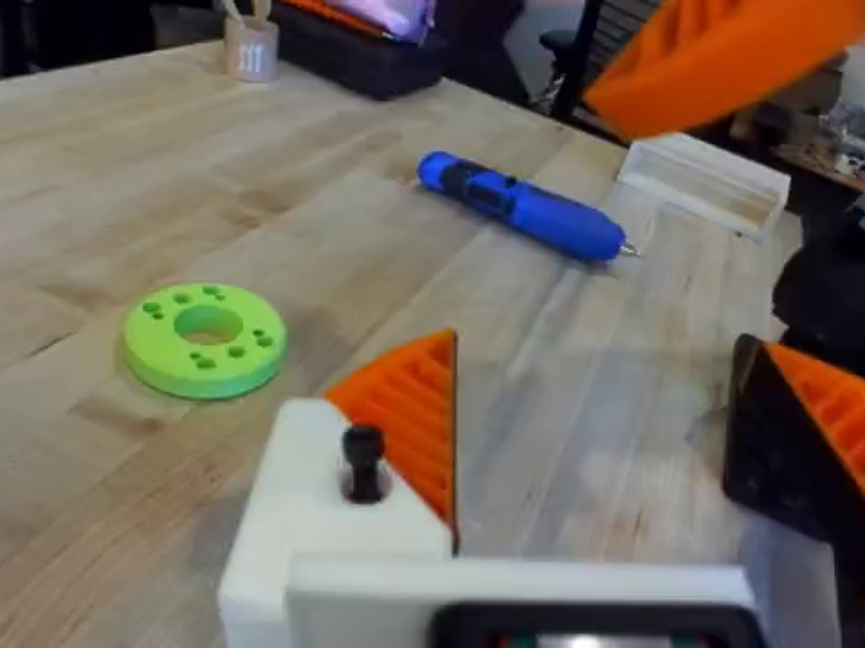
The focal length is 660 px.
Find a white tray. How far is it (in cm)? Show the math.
Position in the image: (705, 180)
Edges: (629, 151), (779, 211)
Apparent span = sqrt((779 - 629)**2 + (211 - 151)**2) = 162 px
Actual span ~ 18.6 cm
Distance = focal length * actual span / apparent span = 660 * 18.6 / 162 = 75.8 cm
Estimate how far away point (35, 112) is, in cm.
58.1
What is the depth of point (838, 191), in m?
1.54
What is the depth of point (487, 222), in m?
0.63
